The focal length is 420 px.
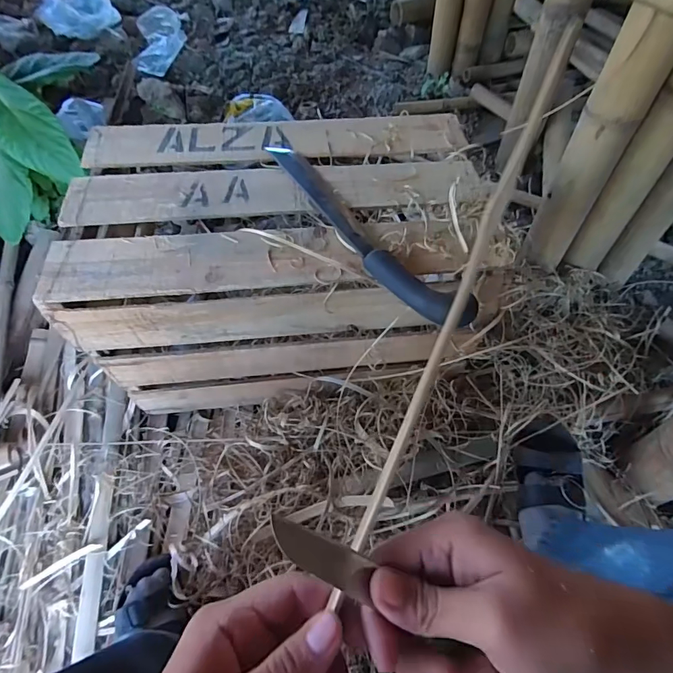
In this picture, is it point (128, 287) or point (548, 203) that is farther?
point (548, 203)

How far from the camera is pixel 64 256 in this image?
52.6 centimetres

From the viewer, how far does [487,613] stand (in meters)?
0.173

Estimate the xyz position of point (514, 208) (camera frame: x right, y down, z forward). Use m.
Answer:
(0.477, -0.345, 1.120)

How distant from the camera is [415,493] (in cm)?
69.0

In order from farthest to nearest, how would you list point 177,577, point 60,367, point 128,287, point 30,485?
point 60,367 > point 30,485 > point 177,577 > point 128,287

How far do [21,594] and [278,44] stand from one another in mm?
1705

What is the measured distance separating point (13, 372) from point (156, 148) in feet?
1.793

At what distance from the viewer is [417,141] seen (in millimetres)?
658

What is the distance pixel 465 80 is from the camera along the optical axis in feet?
4.463

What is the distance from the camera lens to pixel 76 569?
671mm

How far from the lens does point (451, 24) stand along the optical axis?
4.237ft

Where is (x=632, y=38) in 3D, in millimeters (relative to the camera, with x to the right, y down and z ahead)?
(394, -397, 555)

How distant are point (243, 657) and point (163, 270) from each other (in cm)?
44.1

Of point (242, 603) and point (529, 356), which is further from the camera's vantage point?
point (529, 356)

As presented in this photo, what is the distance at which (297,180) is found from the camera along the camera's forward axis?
0.602 metres

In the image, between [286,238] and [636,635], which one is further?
[286,238]

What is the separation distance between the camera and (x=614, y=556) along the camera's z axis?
43.8cm

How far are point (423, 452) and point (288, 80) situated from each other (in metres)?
1.282

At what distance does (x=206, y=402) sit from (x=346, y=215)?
1.418 feet

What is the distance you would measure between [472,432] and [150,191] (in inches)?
24.14

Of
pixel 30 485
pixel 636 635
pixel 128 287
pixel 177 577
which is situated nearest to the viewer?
pixel 636 635

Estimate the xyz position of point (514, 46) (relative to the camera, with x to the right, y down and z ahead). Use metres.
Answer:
(0.572, -0.929, 1.339)
